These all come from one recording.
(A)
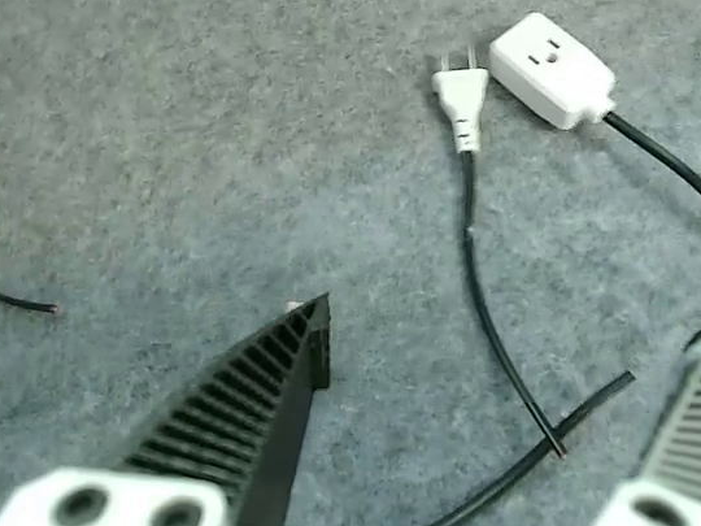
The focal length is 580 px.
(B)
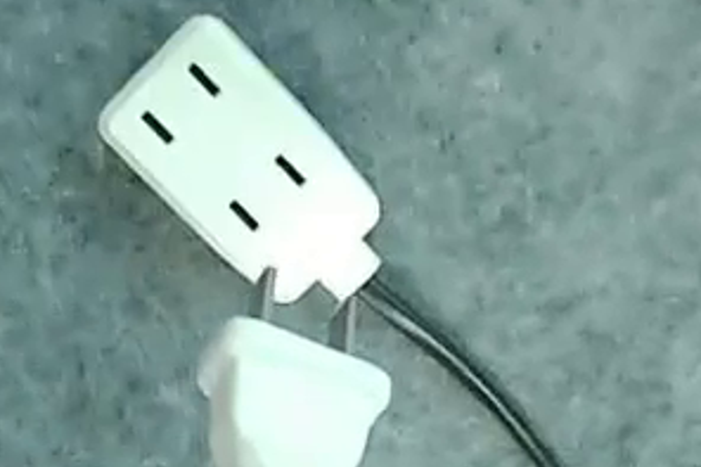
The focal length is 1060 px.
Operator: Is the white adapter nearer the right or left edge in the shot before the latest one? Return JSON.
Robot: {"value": "right"}
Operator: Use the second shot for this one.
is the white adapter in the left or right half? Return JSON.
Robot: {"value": "left"}
